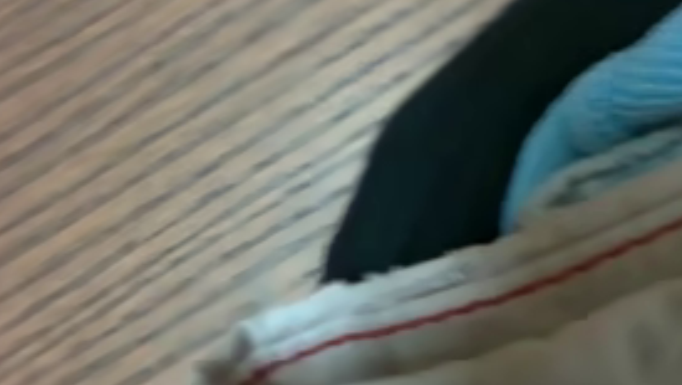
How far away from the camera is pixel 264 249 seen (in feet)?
0.442

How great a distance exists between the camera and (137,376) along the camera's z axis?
138 mm

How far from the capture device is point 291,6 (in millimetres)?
136

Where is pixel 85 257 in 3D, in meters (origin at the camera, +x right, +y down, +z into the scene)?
(-0.042, 0.011, 0.142)

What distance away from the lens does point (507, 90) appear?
0.123 metres

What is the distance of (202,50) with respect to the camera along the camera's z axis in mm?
139

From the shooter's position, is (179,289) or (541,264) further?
(179,289)

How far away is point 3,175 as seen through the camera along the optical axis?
0.478 ft

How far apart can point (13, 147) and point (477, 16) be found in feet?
0.265

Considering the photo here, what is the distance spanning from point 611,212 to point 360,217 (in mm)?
41

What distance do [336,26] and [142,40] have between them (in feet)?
0.107

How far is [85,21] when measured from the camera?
14.4 centimetres

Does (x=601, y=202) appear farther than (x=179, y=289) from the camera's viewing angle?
No

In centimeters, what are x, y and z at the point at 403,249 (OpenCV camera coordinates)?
(1.0, 0.9, 12.2)

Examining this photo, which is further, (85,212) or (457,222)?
(85,212)

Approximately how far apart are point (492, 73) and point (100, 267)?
0.072 meters

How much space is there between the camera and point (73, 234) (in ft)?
0.467
